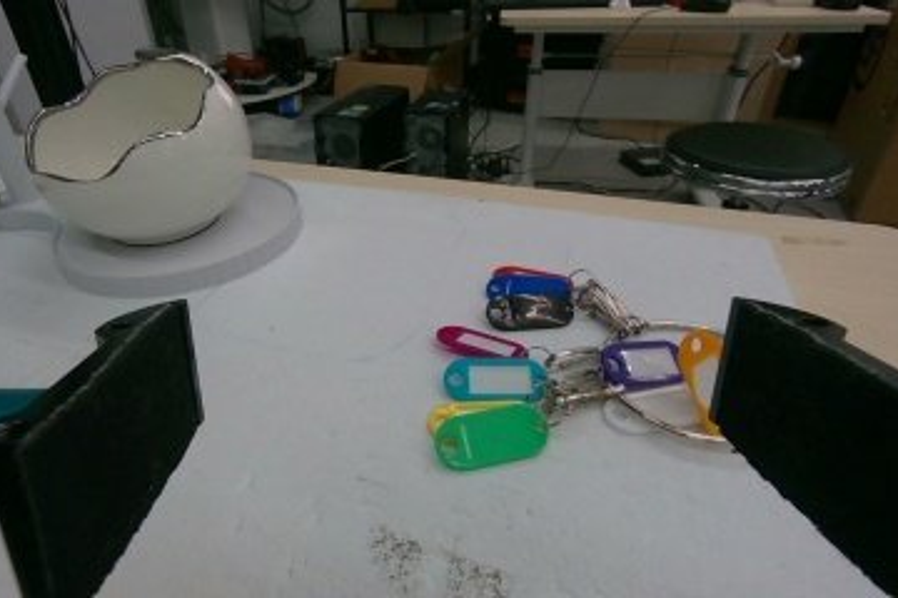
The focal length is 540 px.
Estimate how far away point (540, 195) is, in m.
0.466
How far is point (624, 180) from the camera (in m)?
2.014
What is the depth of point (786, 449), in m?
0.079
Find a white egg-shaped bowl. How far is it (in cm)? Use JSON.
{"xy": [138, 150], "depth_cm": 29.1}
